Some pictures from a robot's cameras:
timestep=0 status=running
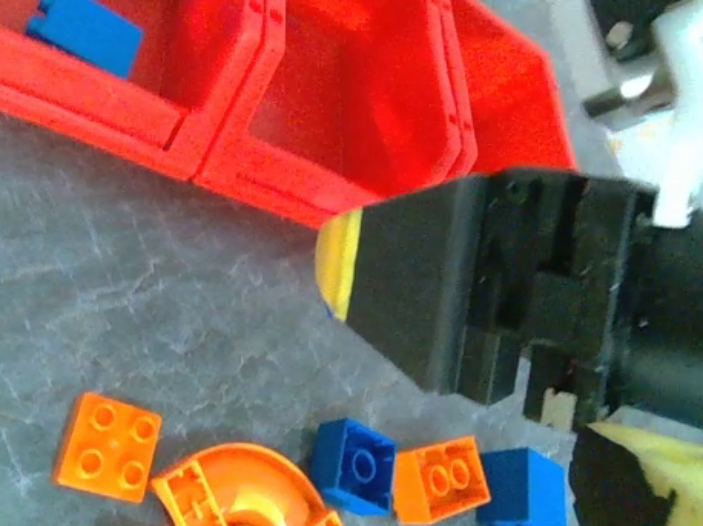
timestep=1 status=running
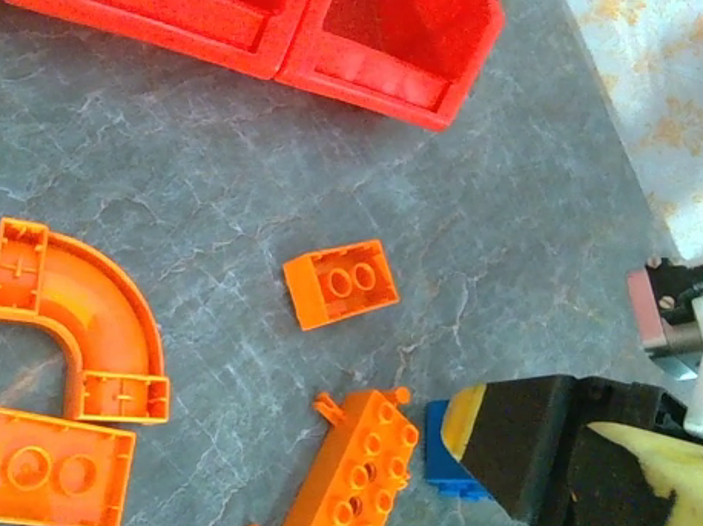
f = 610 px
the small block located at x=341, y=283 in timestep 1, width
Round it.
roughly 3 cm
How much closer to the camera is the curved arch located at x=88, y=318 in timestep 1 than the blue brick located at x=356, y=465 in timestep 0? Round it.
6 cm
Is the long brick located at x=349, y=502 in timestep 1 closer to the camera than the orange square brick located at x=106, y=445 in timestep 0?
no
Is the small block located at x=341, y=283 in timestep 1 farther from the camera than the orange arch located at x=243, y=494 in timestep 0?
yes
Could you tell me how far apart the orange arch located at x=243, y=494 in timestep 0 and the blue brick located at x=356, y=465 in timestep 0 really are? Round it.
roughly 6 cm
